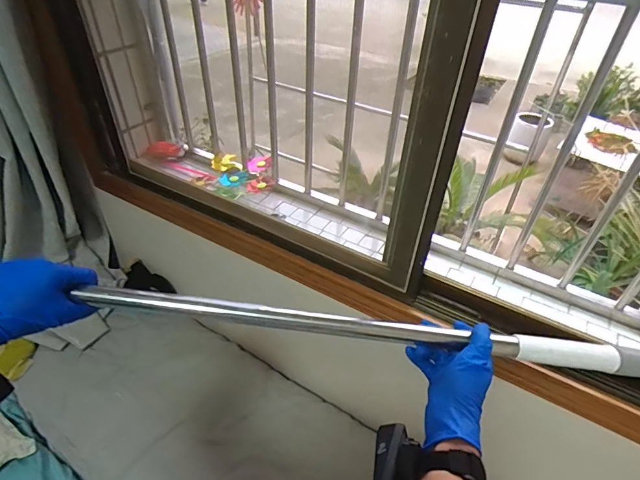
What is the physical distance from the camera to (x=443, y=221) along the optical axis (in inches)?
91.59

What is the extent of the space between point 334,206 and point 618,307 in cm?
77.1

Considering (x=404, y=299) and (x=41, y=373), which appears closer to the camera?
(x=404, y=299)

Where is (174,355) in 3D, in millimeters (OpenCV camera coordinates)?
(-511, 405, 1409)

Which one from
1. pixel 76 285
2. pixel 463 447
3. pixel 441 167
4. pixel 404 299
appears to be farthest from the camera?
pixel 404 299

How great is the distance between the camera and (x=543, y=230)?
242.8 centimetres

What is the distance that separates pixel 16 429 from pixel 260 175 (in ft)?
3.330

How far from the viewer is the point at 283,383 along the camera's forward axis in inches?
53.58

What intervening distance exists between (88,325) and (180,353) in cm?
32.3

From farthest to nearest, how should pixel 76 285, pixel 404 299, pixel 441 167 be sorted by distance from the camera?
1. pixel 404 299
2. pixel 441 167
3. pixel 76 285

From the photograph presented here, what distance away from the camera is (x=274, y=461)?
112.6 centimetres

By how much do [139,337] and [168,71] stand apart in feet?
3.002

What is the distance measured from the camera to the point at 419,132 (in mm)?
713

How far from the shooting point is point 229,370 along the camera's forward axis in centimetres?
137.6

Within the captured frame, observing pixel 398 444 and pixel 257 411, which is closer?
pixel 398 444

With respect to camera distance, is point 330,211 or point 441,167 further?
point 330,211

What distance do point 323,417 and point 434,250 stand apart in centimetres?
61.1

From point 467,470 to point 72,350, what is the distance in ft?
4.517

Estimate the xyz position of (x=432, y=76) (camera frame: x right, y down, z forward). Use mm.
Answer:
(182, -264, 651)

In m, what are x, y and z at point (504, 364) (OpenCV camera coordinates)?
(0.394, 0.266, 0.860)

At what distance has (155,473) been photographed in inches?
44.67

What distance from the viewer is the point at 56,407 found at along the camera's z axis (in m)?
1.219

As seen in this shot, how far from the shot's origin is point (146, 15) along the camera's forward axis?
114.3cm
